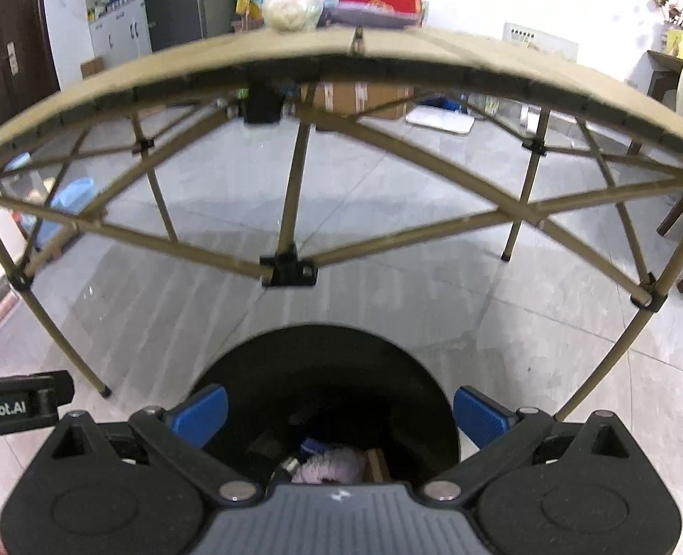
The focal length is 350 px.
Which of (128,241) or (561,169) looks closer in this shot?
(128,241)

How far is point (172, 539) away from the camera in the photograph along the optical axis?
0.119ft

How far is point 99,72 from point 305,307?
3.38 m

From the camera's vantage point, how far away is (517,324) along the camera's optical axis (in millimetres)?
643

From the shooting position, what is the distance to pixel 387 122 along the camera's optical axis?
1.51m

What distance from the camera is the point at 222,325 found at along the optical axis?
0.66m

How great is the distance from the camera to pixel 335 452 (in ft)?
1.26

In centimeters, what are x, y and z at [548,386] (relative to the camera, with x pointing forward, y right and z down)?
(53.5, 38.0, 19.3)

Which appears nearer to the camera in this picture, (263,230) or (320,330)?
(320,330)

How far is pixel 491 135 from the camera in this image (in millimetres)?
1459

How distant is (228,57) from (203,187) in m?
1.04

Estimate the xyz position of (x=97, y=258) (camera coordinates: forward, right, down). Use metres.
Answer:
(0.839, -0.710, -0.070)

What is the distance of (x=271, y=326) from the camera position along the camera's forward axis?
654mm

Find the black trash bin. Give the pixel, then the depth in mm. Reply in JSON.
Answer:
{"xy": [327, 362], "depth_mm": 335}

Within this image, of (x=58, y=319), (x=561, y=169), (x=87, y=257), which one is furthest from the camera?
(x=561, y=169)

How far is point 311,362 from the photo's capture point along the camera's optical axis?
334 millimetres

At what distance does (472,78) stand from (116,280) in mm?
907

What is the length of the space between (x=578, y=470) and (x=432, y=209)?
0.95m
